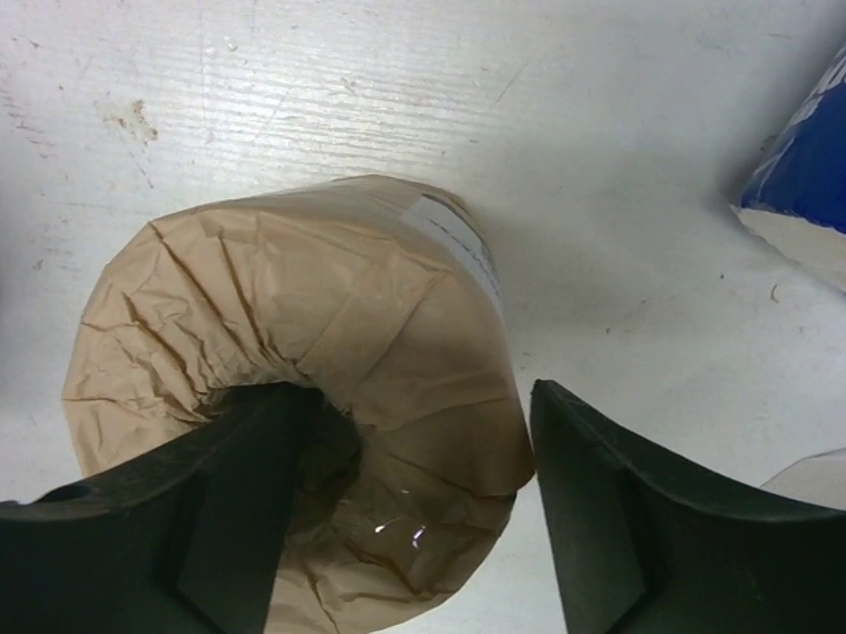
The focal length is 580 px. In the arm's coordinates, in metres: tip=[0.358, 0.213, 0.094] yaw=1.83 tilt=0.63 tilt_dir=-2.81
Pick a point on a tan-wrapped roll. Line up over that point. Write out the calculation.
Tan-wrapped roll: at (320, 287)
Going straight down, the gripper lands at: (415, 386)
Gap right in the picture ≈ -0.016 m
Gap up in the picture ≈ 0.032 m
Picture right, in the arm's axes = (cos(yaw), sin(yaw)) = (cos(1.83), sin(1.83)) = (-0.256, 0.967)
Picture up, in the arm's axes = (-sin(yaw), cos(yaw)) = (-0.967, -0.256)
Move = gap right * picture right + gap up * picture up = -0.016 * (-0.256, 0.967) + 0.032 * (-0.967, -0.256) = (-0.027, -0.024) m
New position = tip + move = (0.358, 0.213) + (-0.027, -0.024) = (0.331, 0.189) m
Distance to move = sqrt((-0.027)^2 + (-0.024)^2) = 0.036 m
Lined up to begin with (within 0.02 m)? 0.036 >= 0.02, so no
